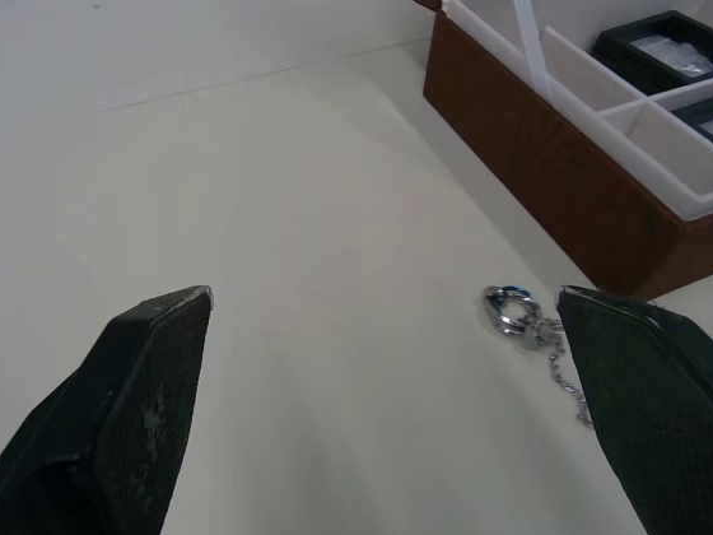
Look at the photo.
> Where along the depth axis is the spot at [591, 35], counting from the camera? Reply in plain English.
Roughly 310 mm from the viewpoint.
> Distance between the spot at [400, 335] and the spot at [200, 288] please
Reply in plain English.
112 mm
> Can you tell me which is farther away, the spot at [400, 335] or the spot at [357, 475]? Reply in plain English.
The spot at [400, 335], I'd say.
> Distance of the spot at [200, 288] from the lens? Reply in plain English.
The camera is 99 mm from the spot at [200, 288].
> Can you measure the spot at [357, 475] to the spot at [497, 386]? Reply in plain English.
60 mm
> Is the spot at [321, 317] at a shallower depth than the spot at [411, 506]?
No.
